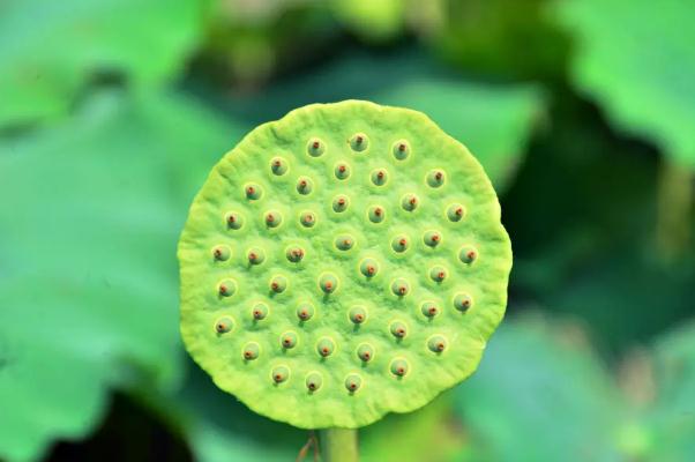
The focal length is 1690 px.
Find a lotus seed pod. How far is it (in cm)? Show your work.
Location: (337, 276)
Edge pixels: (196, 362), (483, 172)
Apparent size = sqrt((483 - 196)^2 + (362 - 172)^2) = 344 px
True size ≈ 10.0 cm
Distance = focal length * true size / apparent size = 1690 * 10.0 / 344 = 49.1 cm
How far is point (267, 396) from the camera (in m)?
0.490
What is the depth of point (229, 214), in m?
0.487
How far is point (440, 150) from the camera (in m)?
0.489
